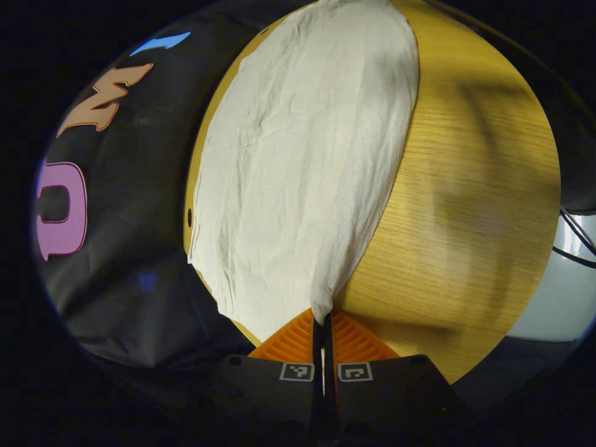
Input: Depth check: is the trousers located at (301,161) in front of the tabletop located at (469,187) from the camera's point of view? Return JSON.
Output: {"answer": false}
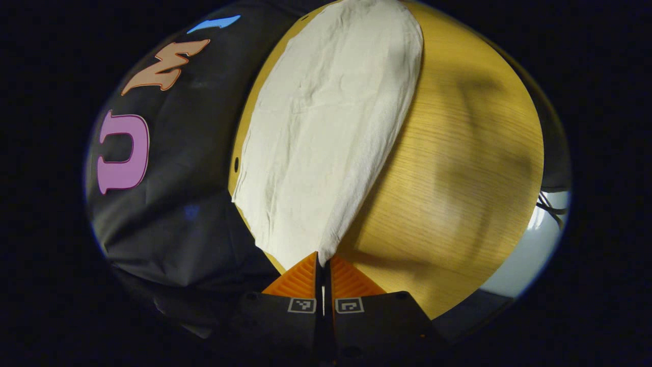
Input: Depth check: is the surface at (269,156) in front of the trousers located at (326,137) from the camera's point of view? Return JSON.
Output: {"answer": false}
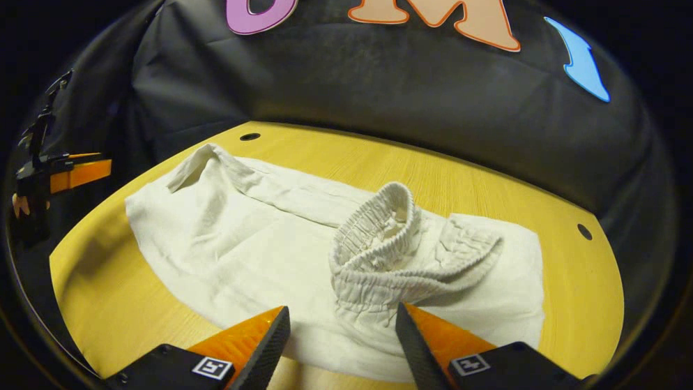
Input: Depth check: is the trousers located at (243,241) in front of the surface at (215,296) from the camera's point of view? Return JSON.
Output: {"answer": false}
